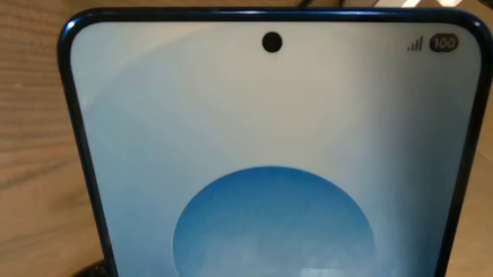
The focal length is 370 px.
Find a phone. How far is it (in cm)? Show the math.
Pixel: (277, 123)
Edge pixels: (91, 197), (463, 197)
Apparent size = 463 - 91 = 372 px
Physical size ≈ 7.4 cm
Distance = focal length · physical size / apparent size = 370 · 7.4 / 372 = 7.4 cm
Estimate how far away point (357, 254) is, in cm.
7.7
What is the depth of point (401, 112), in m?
0.066
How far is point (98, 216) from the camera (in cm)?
7.6
